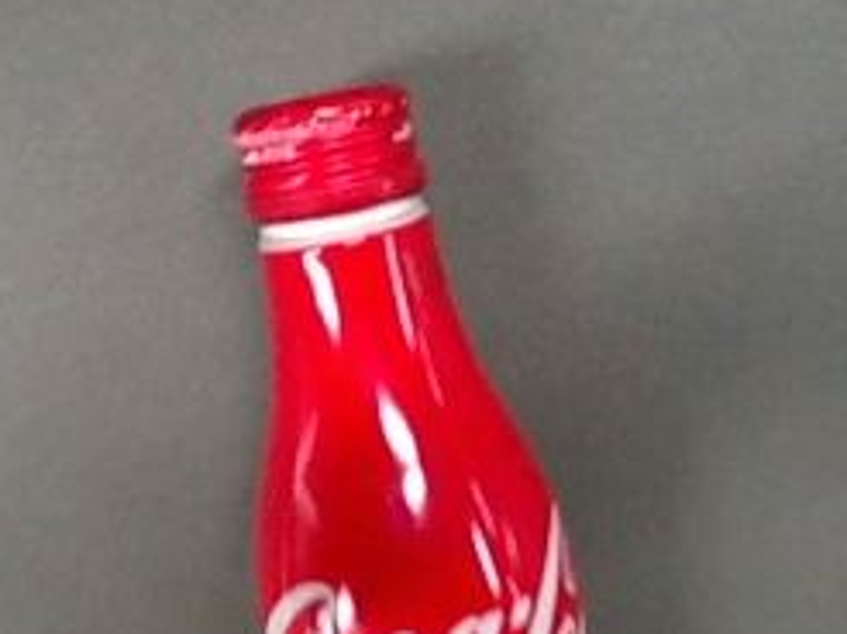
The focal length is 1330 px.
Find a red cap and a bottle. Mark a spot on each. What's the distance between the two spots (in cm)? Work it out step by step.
Red cap: at (332, 153), depth ≈ 19.0 cm
Bottle: at (414, 559), depth ≈ 19.1 cm
Gap in the image plane ≈ 5.9 cm
Depth gap = 19.1 − 19.0 = 0.1 cm
Distance = √(gap in the image plane² + depth gap²) = √(5.9² + 0.1²) = 5.9 cm
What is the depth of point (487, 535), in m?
0.192
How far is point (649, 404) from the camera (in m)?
0.232
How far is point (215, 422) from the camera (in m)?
0.240
